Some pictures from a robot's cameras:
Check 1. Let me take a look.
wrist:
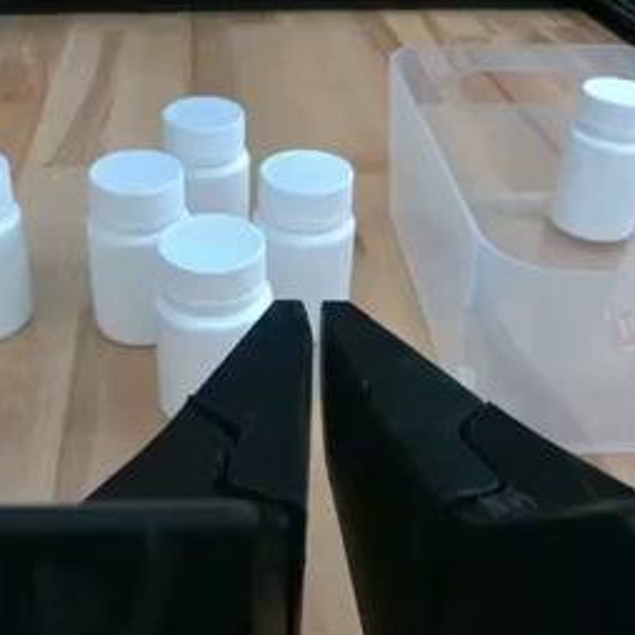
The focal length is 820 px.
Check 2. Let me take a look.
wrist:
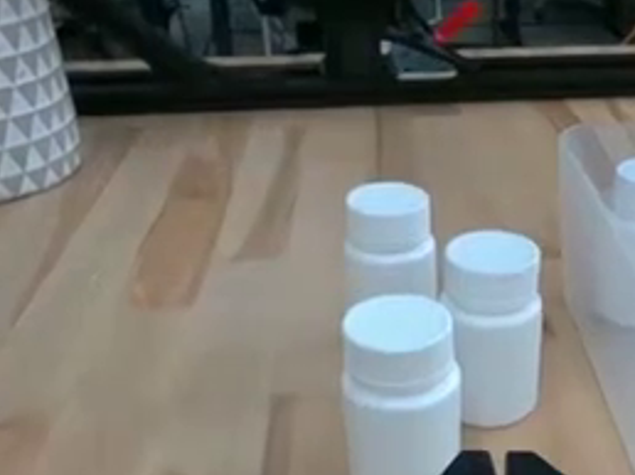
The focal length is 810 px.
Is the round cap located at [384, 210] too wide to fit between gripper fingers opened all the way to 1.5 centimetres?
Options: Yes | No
Yes
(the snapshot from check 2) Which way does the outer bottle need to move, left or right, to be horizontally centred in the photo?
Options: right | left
left
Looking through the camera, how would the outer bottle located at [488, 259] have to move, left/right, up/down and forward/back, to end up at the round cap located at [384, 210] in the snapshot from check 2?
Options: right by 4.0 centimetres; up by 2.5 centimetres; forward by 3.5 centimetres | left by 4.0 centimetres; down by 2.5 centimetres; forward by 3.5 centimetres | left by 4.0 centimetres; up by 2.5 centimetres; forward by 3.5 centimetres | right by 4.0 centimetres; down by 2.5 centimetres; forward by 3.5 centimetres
left by 4.0 centimetres; up by 2.5 centimetres; forward by 3.5 centimetres
